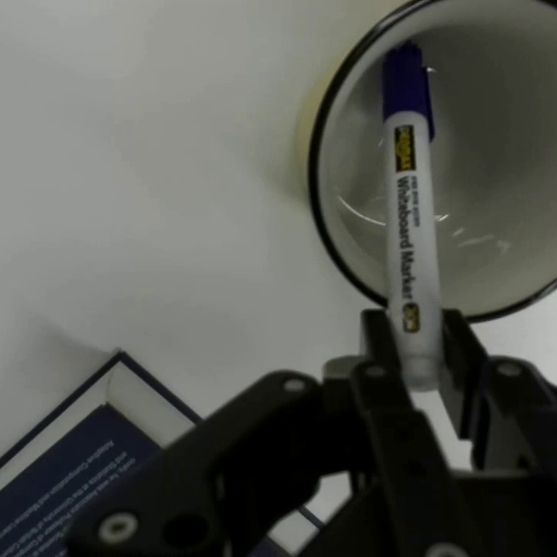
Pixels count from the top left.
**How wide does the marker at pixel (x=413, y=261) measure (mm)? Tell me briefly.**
Measured across, the marker at pixel (x=413, y=261) comes to 14 mm.

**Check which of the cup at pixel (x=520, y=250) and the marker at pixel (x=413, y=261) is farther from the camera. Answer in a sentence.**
In terms of distance to the camera, between the cup at pixel (x=520, y=250) and the marker at pixel (x=413, y=261) the larger belongs to the cup.

